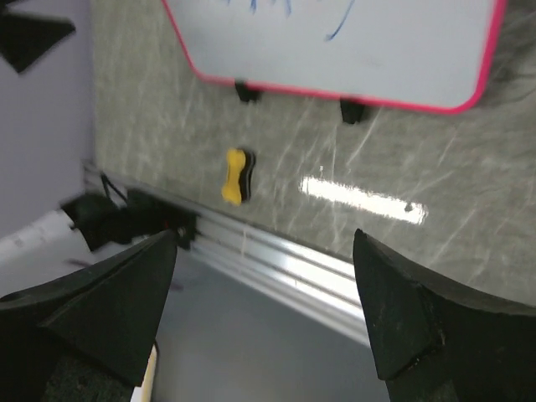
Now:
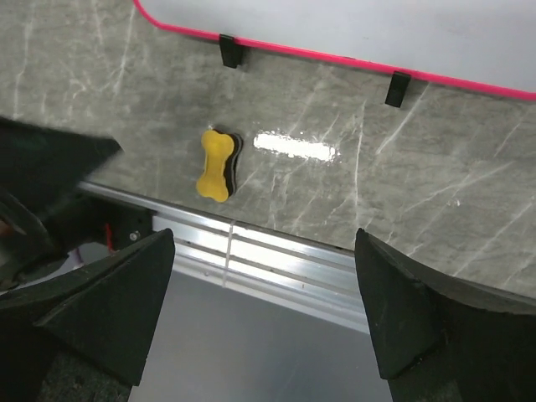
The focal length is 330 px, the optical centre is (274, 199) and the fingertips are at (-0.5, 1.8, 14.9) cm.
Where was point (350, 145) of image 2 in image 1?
[327, 159]
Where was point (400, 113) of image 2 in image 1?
[362, 132]
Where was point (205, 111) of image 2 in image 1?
[233, 137]
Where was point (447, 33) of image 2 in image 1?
[365, 63]
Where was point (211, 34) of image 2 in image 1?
[232, 81]
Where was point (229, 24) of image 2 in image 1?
[243, 73]
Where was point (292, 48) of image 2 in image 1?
[281, 85]
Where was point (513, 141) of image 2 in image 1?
[452, 152]
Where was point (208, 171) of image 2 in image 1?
[229, 180]
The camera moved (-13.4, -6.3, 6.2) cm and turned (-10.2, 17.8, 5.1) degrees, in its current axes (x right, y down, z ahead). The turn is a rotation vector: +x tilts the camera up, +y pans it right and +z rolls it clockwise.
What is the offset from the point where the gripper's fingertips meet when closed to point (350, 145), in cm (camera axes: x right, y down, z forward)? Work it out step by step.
Same point in image 1: (327, 159)
Lens distortion: small
Corrected for the turn = (327, 159) rotated by (10.2, -17.8, -5.1) degrees = (217, 97)
Parallax in x = 217 - 350 = -133 px
Pixels from centre = 217 - 274 = -57 px
Depth = (focal length * move right - pixels from centre * move ahead) / parallax = (330 * (-13.4) - (-57) * 6.2) / (-133) = (-4422 - (-353.4)) / (-133) = -4068.6 / (-133) = 30.6 cm
Right of the camera = (x - centre x) * depth / focal length = (350 - 274) * 30.6 / 330 = 7.0 cm
Down from the camera = (y - centre y) * depth / focal length = (145 - 199) * 30.6 / 330 = -5.0 cm
From the fingertips = (right, down, depth) - fingertips = (7.0, -5.0, 30.6) - (-0.5, 1.8, 14.9) = (7.5, -6.8, 15.7) cm
Between the fingers? no
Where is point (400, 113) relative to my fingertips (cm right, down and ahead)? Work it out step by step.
Same point in image 1: (362, 132)
Lens distortion: small
Corrected for the turn = (362, 132) rotated by (10.2, -17.8, -5.1) degrees = (250, 67)
Parallax in x = 250 - 400 = -150 px
Pixels from centre = 250 - 274 = -24 px
Depth = (focal length * move right - pixels from centre * move ahead) / parallax = (330 * (-13.4) - (-24) * 6.2) / (-150) = (-4422 - (-148.8)) / (-150) = -4273.2 / (-150) = 28.5 cm
Right of the camera = (x - centre x) * depth / focal length = (400 - 274) * 28.5 / 330 = 10.9 cm
Down from the camera = (y - centre y) * depth / focal length = (113 - 199) * 28.5 / 330 = -7.4 cm
From the fingertips = (right, down, depth) - fingertips = (10.9, -7.4, 28.5) - (-0.5, 1.8, 14.9) = (11.4, -9.2, 13.6) cm
Between the fingers? no
